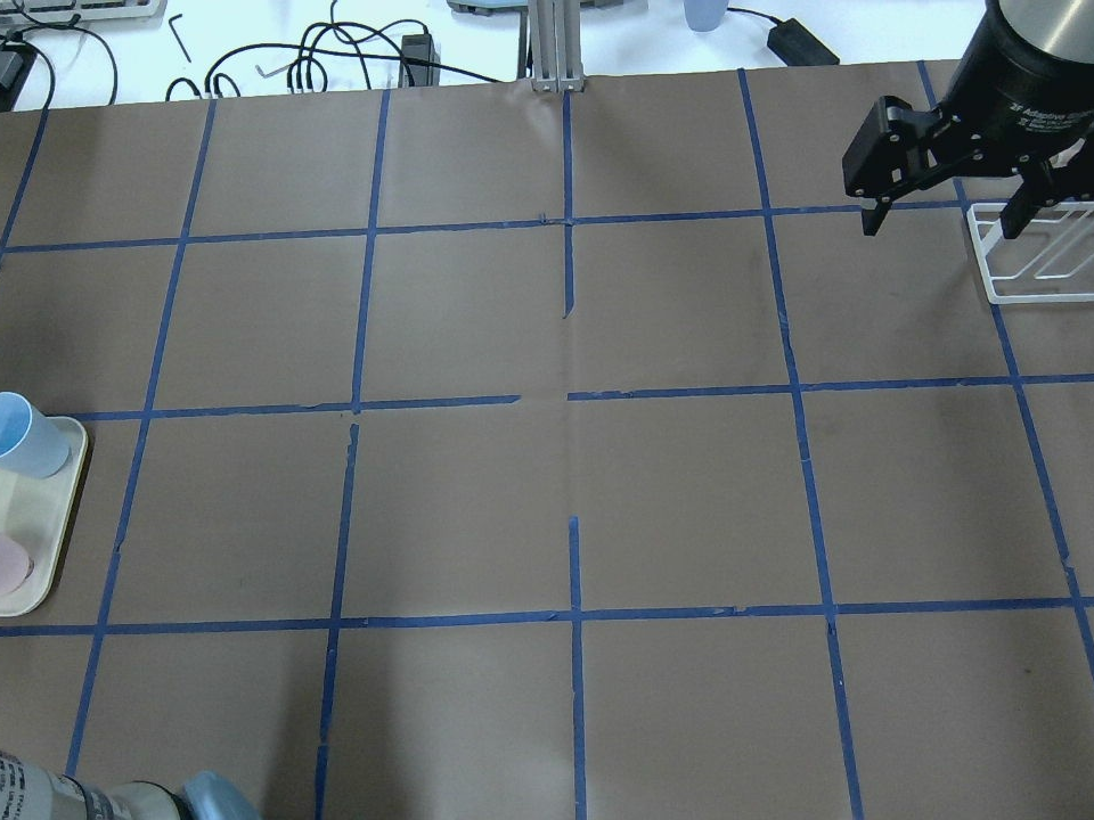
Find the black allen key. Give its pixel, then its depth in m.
(176, 17), 1.289 m
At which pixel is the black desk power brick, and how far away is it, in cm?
(788, 39), 116.6 cm
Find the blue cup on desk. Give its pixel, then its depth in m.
(701, 15), 1.182 m
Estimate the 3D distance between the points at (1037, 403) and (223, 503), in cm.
87.9
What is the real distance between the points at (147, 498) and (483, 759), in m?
0.46
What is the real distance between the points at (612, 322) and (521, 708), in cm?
42.9
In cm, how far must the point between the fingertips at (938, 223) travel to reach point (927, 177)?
7.9
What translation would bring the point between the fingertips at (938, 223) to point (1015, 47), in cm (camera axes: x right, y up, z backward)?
-4.0, 4.7, 16.0
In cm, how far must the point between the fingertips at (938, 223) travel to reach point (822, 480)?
35.1
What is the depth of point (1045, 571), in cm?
77.9
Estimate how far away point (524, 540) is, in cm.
82.0
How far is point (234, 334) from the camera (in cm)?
94.4
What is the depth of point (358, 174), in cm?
103.5
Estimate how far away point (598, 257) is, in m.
0.96
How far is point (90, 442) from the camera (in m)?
0.89
